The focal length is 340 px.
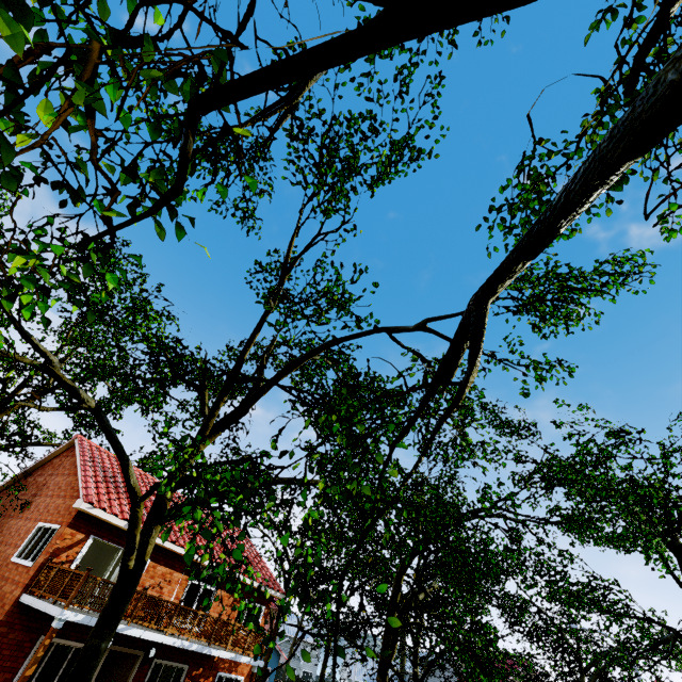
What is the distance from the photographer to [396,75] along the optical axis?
7387mm

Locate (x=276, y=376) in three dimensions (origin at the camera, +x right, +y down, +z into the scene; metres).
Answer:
(-1.94, 1.07, 10.25)

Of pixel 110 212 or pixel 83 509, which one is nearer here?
pixel 110 212

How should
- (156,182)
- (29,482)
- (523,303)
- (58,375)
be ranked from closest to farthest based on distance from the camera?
(156,182) < (58,375) < (523,303) < (29,482)

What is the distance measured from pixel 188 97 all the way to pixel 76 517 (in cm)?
1697

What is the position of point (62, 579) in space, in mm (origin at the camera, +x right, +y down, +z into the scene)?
(-9270, 7923, 11344)

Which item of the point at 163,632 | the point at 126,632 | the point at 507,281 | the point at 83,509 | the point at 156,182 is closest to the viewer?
the point at 156,182

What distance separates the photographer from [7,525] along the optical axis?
1545 cm

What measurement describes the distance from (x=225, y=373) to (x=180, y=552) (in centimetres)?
1031

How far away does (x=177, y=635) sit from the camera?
1484cm

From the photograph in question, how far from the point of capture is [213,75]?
8.29 feet

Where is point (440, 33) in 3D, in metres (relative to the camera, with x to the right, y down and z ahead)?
(1.95, -6.02, 6.68)

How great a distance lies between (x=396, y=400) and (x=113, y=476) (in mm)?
16917

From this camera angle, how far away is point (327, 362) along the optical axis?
11.3 metres

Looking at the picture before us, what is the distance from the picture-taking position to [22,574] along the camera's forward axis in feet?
40.2

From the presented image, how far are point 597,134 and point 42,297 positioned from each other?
268 inches

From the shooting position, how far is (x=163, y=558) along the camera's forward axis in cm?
1576

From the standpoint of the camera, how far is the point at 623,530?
33.9 ft

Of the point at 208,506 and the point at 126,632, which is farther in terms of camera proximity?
the point at 126,632

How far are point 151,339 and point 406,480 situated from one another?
29.3ft

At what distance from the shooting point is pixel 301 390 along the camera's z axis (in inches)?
399

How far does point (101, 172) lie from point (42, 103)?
49cm
